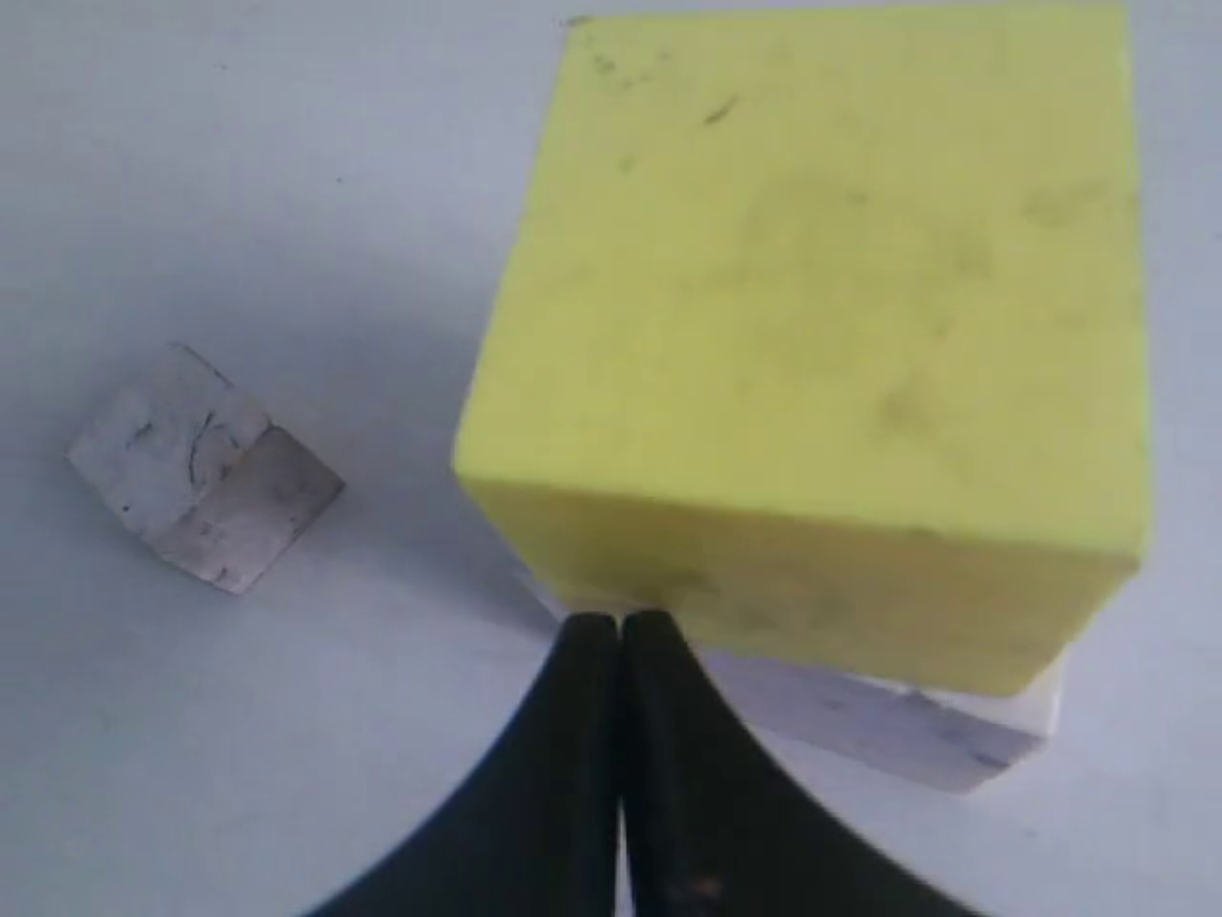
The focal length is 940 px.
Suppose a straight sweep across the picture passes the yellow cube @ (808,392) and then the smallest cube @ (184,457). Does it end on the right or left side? left
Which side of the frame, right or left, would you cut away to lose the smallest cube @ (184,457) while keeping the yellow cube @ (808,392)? left
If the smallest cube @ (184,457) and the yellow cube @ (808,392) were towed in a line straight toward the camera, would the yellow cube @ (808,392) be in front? yes
